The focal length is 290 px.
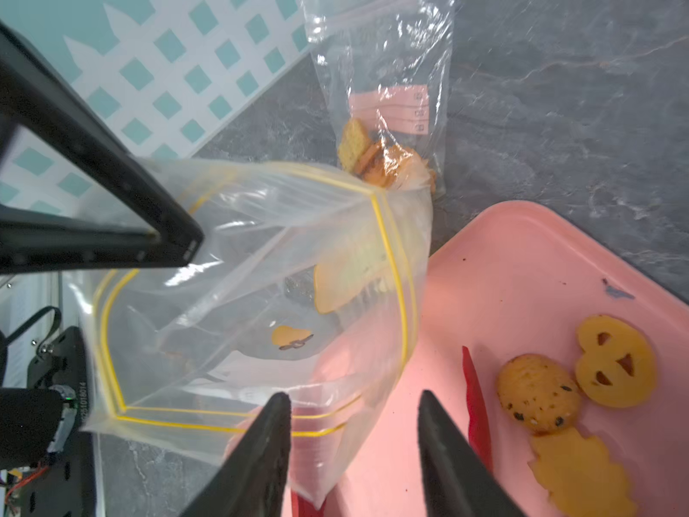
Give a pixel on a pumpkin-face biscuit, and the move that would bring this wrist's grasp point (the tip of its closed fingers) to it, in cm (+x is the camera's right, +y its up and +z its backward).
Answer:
[614,362], offset (15.4, -0.9, -6.9)

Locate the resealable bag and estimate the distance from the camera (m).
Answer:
(390,76), 0.233 m

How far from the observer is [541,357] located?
0.181 metres

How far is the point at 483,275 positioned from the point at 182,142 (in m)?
0.512

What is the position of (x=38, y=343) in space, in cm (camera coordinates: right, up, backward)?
(-37.8, -9.7, -37.4)

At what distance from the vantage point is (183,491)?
24.2 centimetres

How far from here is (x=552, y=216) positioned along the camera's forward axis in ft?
0.674

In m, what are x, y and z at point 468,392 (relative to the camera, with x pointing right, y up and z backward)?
(0.079, -0.079, -0.182)

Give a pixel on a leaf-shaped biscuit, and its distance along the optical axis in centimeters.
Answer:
[583, 474], 14.7 centimeters

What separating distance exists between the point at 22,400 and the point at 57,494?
0.275ft

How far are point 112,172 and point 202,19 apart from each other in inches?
17.78

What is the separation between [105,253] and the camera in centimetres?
10.3

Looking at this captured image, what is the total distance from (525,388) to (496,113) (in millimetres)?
230

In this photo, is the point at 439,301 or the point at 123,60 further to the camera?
the point at 123,60

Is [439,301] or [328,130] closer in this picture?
[439,301]

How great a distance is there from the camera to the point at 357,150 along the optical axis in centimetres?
27.4

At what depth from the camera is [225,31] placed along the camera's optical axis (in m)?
0.434

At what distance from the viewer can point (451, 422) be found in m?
0.079

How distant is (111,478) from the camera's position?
270 millimetres

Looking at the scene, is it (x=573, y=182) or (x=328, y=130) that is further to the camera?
(x=328, y=130)
